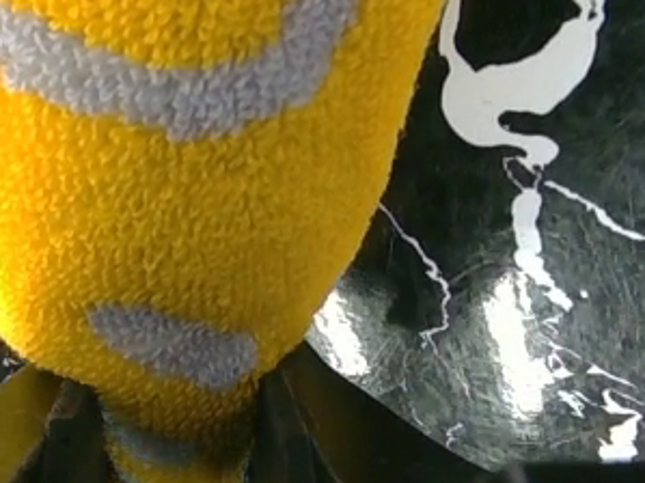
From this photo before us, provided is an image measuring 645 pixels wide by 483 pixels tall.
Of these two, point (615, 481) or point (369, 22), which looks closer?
point (615, 481)

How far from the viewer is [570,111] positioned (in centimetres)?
11.9

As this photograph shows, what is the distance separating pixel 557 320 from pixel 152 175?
0.295 ft

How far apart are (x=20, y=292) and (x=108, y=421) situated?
1.02 inches

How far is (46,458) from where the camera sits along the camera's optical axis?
7.7cm

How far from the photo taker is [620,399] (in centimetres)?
15.8

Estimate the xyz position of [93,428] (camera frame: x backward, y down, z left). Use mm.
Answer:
(-98, 22, 27)

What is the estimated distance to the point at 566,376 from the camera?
15.9cm

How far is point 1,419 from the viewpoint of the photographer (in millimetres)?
86

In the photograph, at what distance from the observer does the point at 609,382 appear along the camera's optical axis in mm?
156

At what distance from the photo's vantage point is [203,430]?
0.377 feet

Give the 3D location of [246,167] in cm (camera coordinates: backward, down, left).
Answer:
(-8.2, -0.7, 0.8)

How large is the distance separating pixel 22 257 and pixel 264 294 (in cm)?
2.7

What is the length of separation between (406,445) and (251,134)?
33 millimetres

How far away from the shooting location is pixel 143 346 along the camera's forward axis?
9.8 centimetres

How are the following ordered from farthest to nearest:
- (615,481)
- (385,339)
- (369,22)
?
(385,339) > (369,22) > (615,481)

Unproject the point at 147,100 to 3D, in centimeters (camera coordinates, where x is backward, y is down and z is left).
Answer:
(-7.5, -1.3, 1.6)

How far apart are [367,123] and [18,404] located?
0.159 ft

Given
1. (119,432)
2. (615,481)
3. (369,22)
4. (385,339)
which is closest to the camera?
(615,481)

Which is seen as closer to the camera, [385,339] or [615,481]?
[615,481]

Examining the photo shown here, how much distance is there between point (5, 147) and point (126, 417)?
0.150 feet

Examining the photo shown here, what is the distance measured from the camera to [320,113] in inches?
3.20

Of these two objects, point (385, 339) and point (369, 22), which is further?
point (385, 339)
